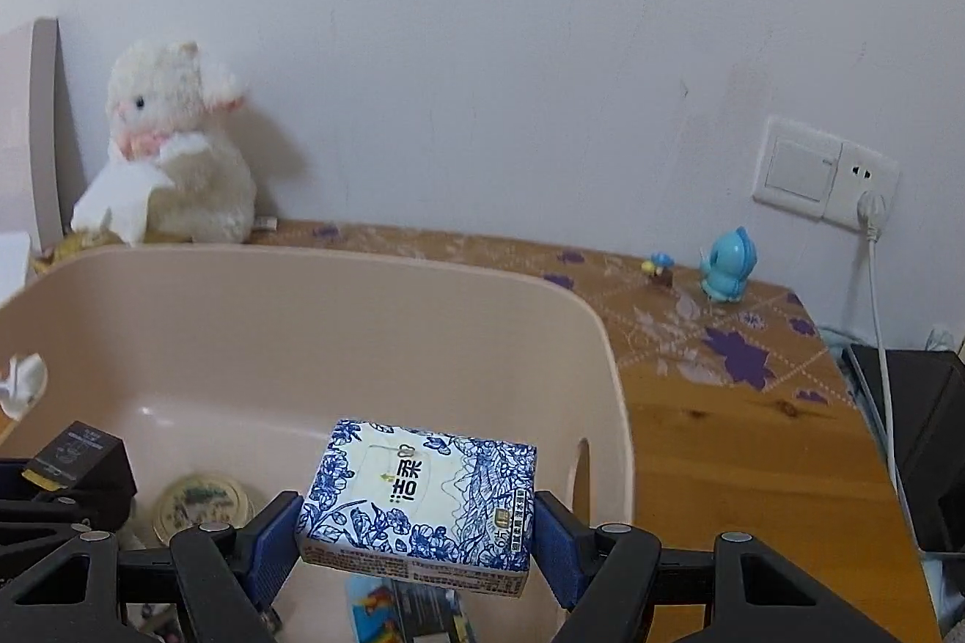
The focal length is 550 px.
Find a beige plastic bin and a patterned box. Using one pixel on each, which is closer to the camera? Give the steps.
Beige plastic bin: at (227, 361), depth ≈ 30.5 cm
Patterned box: at (398, 503), depth ≈ 13.1 cm
Depths: 13.1 < 30.5
Closer: patterned box
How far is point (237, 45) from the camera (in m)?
0.47
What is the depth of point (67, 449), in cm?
20.5
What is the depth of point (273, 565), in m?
0.11
